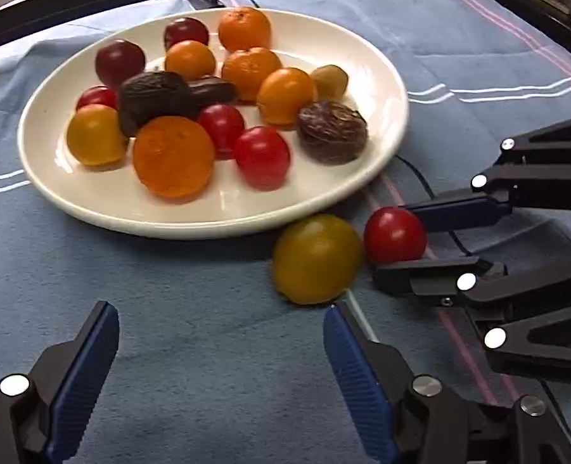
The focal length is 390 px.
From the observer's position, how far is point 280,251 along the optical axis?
165 mm

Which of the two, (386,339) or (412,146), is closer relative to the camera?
(386,339)

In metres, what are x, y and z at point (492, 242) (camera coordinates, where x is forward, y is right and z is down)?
(0.202, 0.120, 0.007)

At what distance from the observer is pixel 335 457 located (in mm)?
134

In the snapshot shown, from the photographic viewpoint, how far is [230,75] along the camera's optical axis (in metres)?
0.242

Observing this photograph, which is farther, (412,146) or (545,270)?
(412,146)

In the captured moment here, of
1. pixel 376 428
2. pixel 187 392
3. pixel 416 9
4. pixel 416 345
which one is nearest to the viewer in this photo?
pixel 376 428

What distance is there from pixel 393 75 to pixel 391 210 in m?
0.114

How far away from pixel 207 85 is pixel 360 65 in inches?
4.75

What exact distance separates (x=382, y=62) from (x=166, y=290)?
0.207 meters

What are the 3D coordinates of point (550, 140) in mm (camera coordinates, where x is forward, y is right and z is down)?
(153, 131, -41)

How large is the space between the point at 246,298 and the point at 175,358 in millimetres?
43

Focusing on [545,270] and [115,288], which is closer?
[545,270]

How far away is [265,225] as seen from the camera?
6.39 inches

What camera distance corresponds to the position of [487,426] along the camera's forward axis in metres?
0.072

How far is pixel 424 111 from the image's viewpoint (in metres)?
0.277

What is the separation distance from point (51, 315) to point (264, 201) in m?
0.124

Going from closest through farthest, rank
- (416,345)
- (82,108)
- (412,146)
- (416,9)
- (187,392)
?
(187,392), (416,345), (82,108), (412,146), (416,9)

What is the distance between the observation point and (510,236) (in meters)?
0.203

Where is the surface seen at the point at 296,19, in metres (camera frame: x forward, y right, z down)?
(0.301, 0.016, -0.181)

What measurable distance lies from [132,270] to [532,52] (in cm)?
49.0

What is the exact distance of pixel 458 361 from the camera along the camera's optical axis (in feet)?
0.535

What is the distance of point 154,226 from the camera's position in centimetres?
15.6
